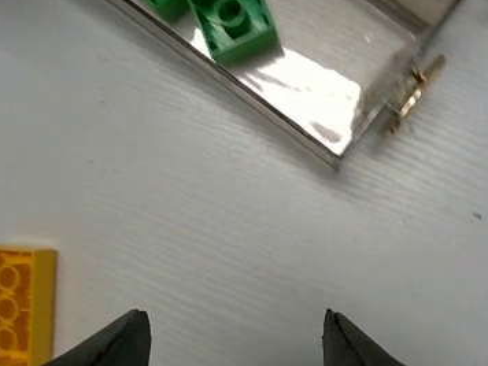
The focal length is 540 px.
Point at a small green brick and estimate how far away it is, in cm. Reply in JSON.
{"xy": [228, 6], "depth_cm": 24.4}
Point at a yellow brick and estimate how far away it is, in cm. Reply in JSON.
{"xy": [15, 276], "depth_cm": 27.7}
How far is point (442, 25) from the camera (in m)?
0.24
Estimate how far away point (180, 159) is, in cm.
27.4
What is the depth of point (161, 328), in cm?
28.4
